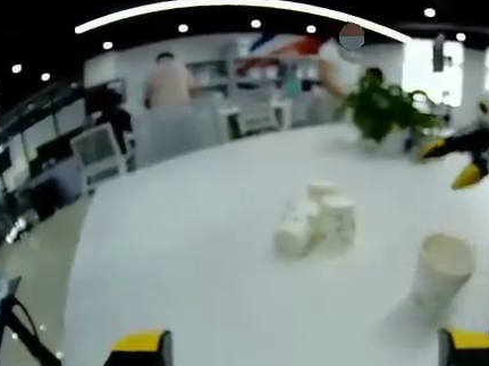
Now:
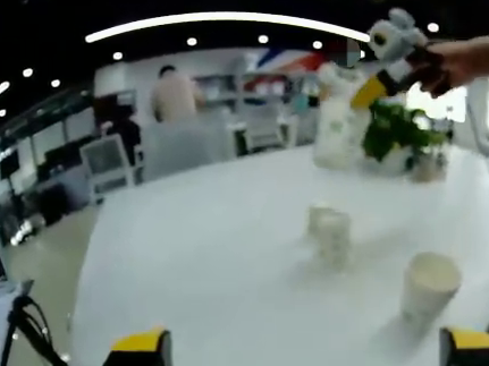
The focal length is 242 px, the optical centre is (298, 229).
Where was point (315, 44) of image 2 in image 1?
[309, 28]
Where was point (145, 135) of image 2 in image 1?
[136, 123]
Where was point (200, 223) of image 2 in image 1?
[194, 209]
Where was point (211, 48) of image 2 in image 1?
[203, 34]
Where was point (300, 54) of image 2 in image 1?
[293, 39]
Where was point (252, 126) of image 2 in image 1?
[245, 110]
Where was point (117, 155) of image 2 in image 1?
[108, 145]
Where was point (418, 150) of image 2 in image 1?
[417, 131]
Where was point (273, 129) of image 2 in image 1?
[267, 113]
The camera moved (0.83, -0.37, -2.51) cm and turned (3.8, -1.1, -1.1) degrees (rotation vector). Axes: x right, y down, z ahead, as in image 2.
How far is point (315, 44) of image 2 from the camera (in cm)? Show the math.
Match in image 1: (309, 28)
Lens distortion: too large to triangulate
Depth ~ 461.0 cm
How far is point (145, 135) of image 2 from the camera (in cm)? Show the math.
Match in image 1: (136, 123)
Lens distortion: too large to triangulate
Depth ~ 90.6 cm
